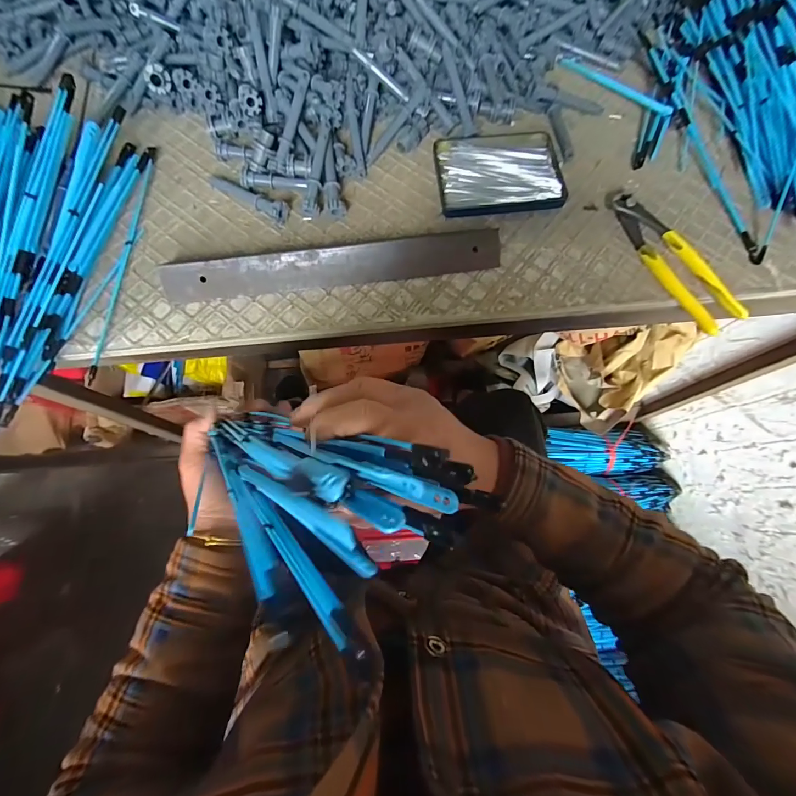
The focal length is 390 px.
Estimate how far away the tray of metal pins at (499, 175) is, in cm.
40.7
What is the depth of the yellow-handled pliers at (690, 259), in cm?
37.9
